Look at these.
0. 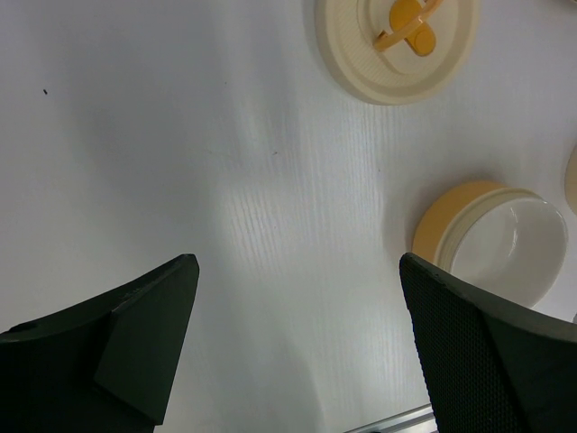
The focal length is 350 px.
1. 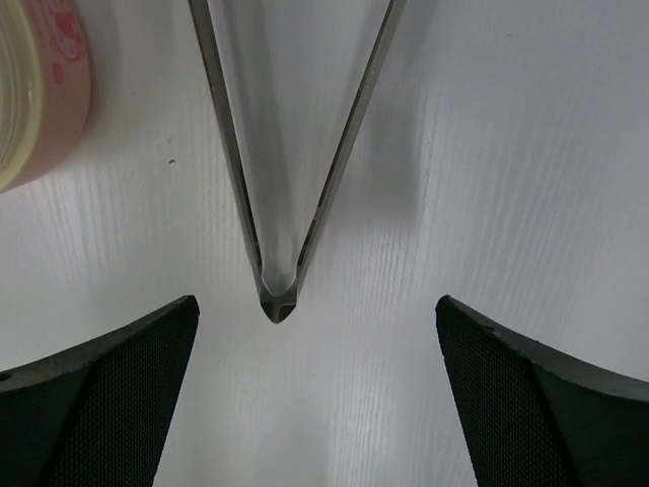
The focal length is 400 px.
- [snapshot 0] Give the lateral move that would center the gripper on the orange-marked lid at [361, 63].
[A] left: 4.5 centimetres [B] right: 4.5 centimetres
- B
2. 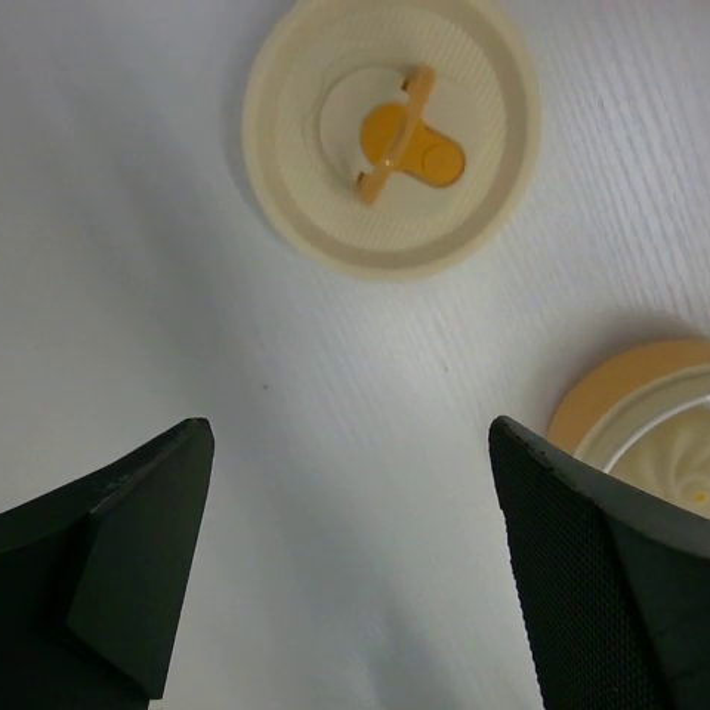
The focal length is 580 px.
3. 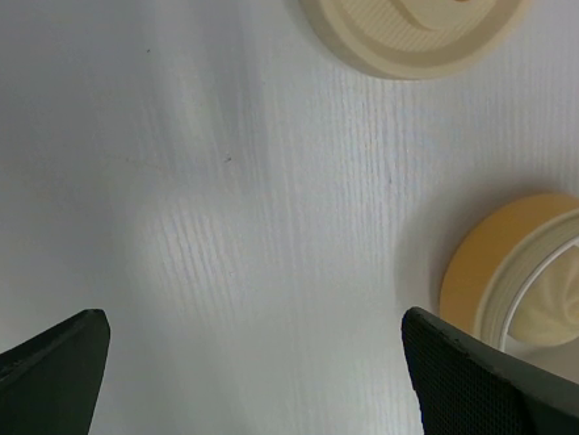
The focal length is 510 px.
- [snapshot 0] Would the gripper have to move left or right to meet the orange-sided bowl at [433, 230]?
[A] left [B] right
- B
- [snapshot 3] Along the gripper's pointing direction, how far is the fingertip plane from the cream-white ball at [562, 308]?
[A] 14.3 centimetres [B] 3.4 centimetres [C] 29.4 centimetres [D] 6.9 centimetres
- D
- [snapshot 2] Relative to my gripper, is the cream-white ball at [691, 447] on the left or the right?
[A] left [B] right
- B
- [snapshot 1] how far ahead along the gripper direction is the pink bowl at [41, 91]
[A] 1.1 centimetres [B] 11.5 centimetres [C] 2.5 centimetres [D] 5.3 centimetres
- D
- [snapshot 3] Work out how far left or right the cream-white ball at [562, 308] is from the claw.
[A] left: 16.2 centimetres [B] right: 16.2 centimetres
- B
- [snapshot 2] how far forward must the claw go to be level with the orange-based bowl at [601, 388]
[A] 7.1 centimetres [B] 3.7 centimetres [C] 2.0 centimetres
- A
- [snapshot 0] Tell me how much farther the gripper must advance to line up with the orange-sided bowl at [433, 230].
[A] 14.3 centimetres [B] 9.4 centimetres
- B
